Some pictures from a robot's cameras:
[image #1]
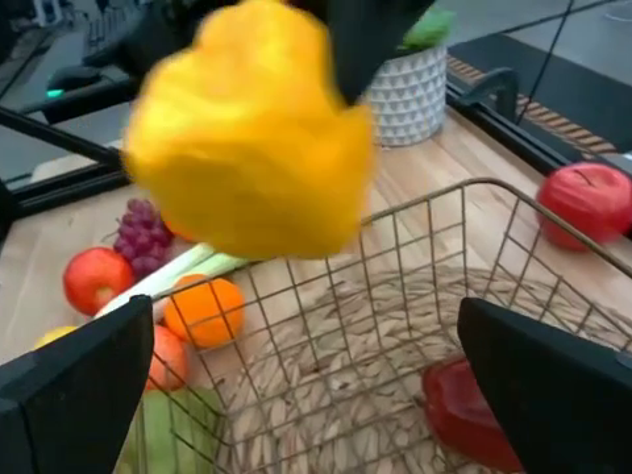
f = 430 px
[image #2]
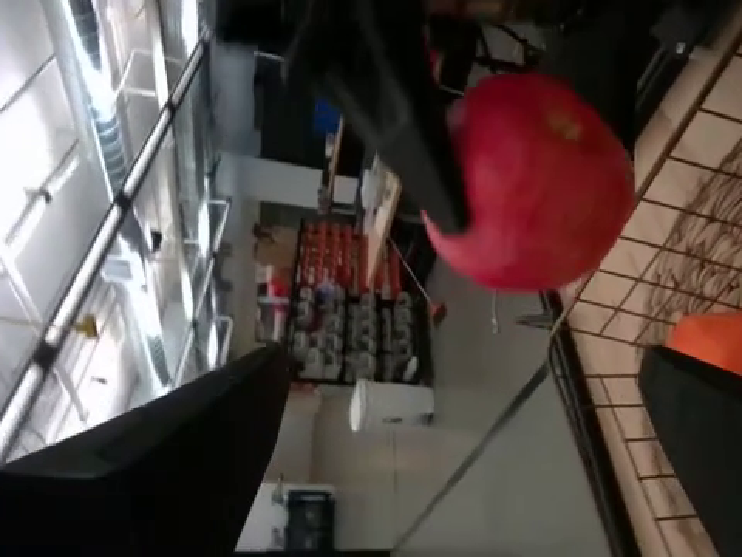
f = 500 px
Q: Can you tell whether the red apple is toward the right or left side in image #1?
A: Left.
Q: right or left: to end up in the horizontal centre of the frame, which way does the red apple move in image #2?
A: Left.
